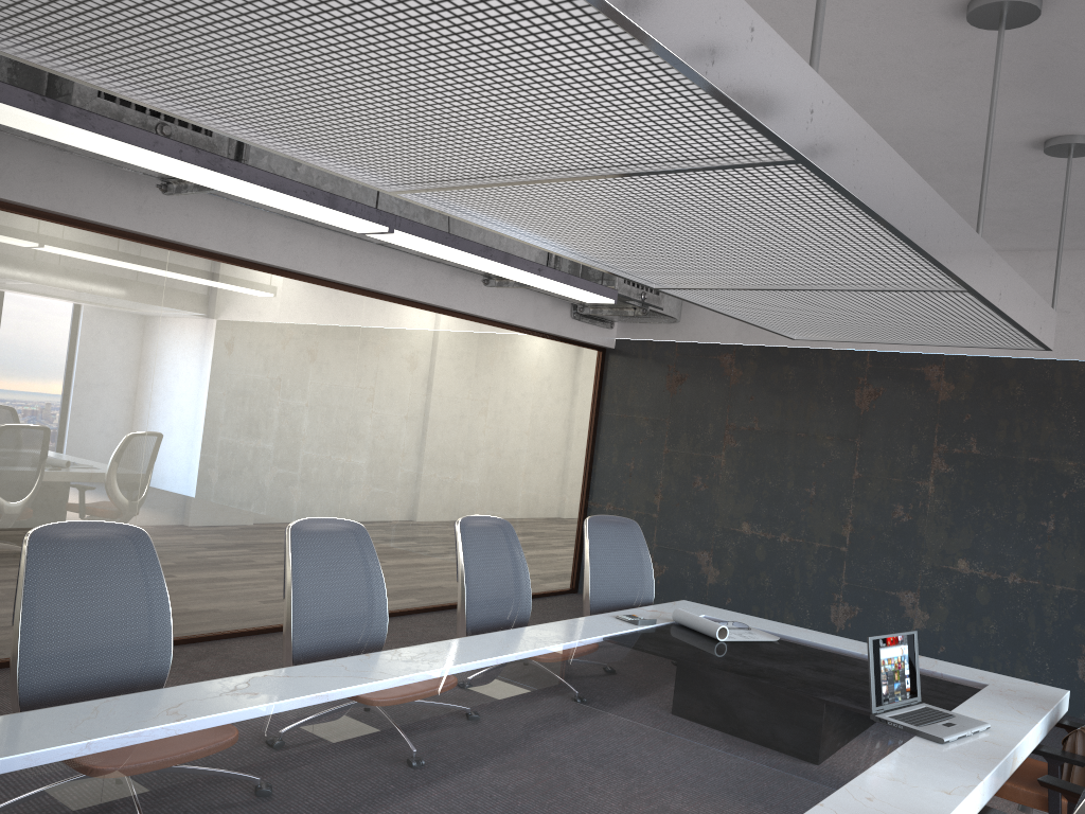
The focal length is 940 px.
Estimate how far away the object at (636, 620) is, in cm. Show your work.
Endpoints: (615, 616), (656, 623)
Actual span: about 19.7 cm
Span in pixels = sqrt((656 - 615)^2 + (623 - 616)^2) = 42 px
Depth = focal length * actual span / span in pixels = 940 * 19.7 / 42 = 440.9 cm
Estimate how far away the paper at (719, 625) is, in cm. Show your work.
Endpoints: (672, 618), (778, 641)
Actual span: about 51.9 cm
Span in pixels = sqrt((778 - 672)^2 + (641 - 618)^2) = 108 px
Depth = focal length * actual span / span in pixels = 940 * 51.9 / 108 = 451.7 cm
